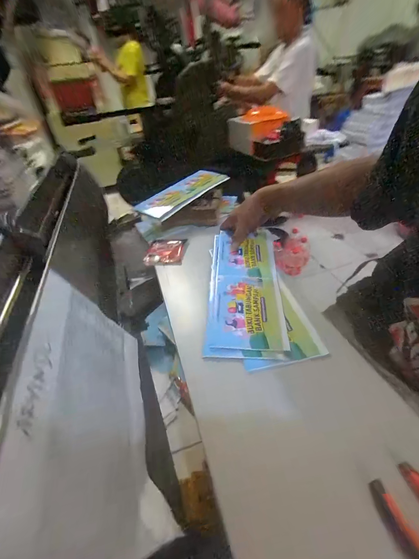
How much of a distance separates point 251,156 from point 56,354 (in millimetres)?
1144

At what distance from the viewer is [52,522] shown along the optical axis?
178 millimetres

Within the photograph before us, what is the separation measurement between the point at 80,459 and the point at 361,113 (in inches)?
90.23

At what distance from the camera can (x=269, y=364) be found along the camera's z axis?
1.104 feet

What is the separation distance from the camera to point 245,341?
363 millimetres

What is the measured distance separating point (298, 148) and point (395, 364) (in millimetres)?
1075

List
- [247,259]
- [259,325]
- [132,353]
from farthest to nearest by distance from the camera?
[247,259] > [132,353] > [259,325]

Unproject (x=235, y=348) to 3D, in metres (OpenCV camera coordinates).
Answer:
(0.037, 0.101, 0.357)

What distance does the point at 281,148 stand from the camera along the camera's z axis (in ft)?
3.602

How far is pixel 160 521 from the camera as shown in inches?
10.03

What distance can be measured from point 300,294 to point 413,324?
117.2 cm

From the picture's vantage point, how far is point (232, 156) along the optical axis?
1.166m

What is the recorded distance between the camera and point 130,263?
144.1 cm

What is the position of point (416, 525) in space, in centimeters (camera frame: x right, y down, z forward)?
(17.8, 21.2, 21.0)

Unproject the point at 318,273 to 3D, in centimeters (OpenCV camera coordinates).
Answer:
(62.2, -3.2, 140.0)

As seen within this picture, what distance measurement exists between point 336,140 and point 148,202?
104.0 cm

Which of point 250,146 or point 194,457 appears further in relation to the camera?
point 250,146

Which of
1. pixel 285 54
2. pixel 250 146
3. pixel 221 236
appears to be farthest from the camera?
pixel 285 54

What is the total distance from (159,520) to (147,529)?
0.017 m

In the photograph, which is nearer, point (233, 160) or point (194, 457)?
point (194, 457)

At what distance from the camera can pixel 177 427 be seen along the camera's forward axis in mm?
869

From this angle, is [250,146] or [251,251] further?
[250,146]

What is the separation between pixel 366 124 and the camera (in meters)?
1.647
